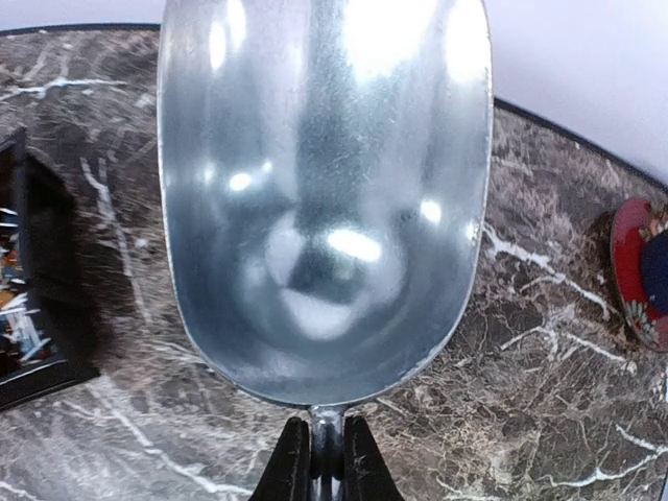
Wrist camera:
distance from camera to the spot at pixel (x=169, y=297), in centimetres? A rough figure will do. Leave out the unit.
23
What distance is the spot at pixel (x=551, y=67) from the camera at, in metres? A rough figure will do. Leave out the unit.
0.26
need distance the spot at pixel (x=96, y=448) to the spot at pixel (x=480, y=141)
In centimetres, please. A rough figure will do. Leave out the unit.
29
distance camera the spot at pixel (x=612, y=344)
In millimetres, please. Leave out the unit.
240
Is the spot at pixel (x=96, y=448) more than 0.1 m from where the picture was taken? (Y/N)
Y
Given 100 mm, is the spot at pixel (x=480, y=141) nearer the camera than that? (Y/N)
Y
